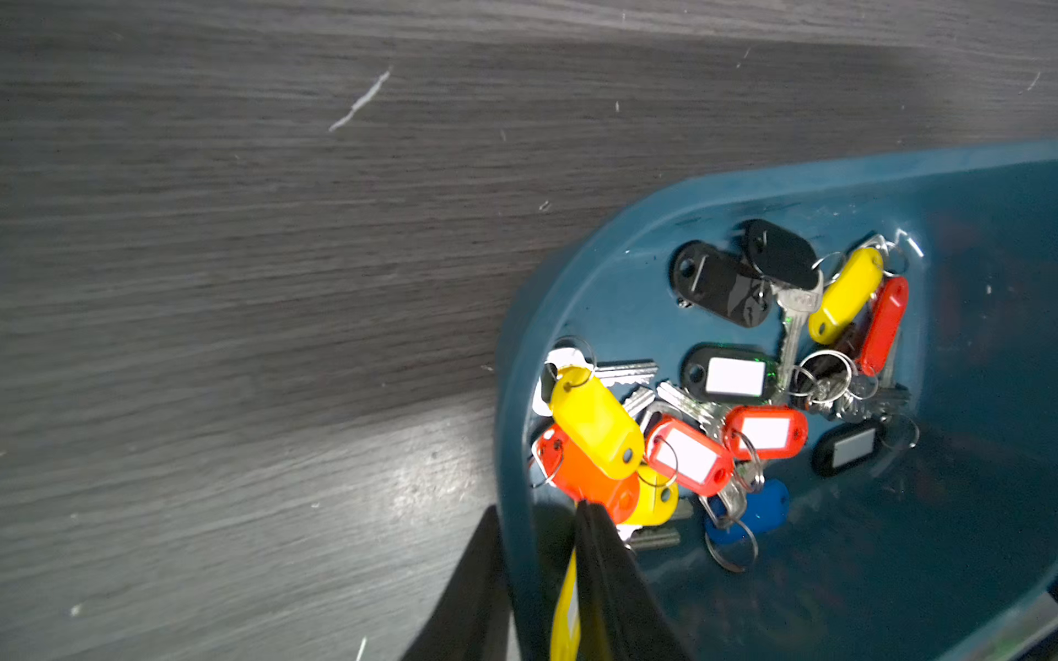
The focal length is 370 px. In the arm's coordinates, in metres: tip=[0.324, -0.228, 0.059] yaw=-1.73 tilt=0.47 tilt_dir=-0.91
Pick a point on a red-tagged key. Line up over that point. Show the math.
Red-tagged key: at (685, 455)
Where the gripper would land: (496, 454)
Gap right in the picture: about 0.065 m
Gap up in the picture: about -0.001 m
Picture right, in the arm's axes = (cos(yaw), sin(yaw)) = (cos(-1.73), sin(-1.73)) = (-0.159, -0.987)
Picture up, in the arm's axes = (-sin(yaw), cos(yaw)) = (0.987, -0.159)
Move = gap right * picture right + gap up * picture up = 0.065 * (-0.159, -0.987) + (-0.001) * (0.987, -0.159) = (-0.011, -0.064) m
Goal = tip + move = (0.324, -0.228) + (-0.011, -0.064) = (0.313, -0.292) m
Length of the move = sqrt((-0.011)^2 + (-0.064)^2) = 0.065 m
Lined up before the move (within 0.02 m)? 0.065 >= 0.02, so no
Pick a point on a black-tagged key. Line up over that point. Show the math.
Black-tagged key: at (718, 283)
Where the gripper would land: (496, 454)
Gap right in the picture: about 0.077 m
Gap up in the picture: about 0.057 m
Picture right, in the arm's axes = (cos(yaw), sin(yaw)) = (cos(-1.73), sin(-1.73)) = (-0.159, -0.987)
Picture up, in the arm's axes = (-sin(yaw), cos(yaw)) = (0.987, -0.159)
Move = gap right * picture right + gap up * picture up = 0.077 * (-0.159, -0.987) + 0.057 * (0.987, -0.159) = (0.044, -0.085) m
Goal = tip + move = (0.324, -0.228) + (0.044, -0.085) = (0.368, -0.313) m
Length of the move = sqrt(0.044^2 + (-0.085)^2) = 0.096 m
Lined up before the move (within 0.02 m)? 0.096 >= 0.02, so no
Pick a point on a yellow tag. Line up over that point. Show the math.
Yellow tag: at (846, 297)
Where the gripper would land: (496, 454)
Gap right in the picture: about 0.148 m
Gap up in the picture: about 0.050 m
Picture right, in the arm's axes = (cos(yaw), sin(yaw)) = (cos(-1.73), sin(-1.73)) = (-0.159, -0.987)
Picture up, in the arm's axes = (-sin(yaw), cos(yaw)) = (0.987, -0.159)
Move = gap right * picture right + gap up * picture up = 0.148 * (-0.159, -0.987) + 0.050 * (0.987, -0.159) = (0.026, -0.154) m
Goal = tip + move = (0.324, -0.228) + (0.026, -0.154) = (0.350, -0.382) m
Length of the move = sqrt(0.026^2 + (-0.154)^2) = 0.156 m
Lined up before the move (within 0.02 m)? 0.156 >= 0.02, so no
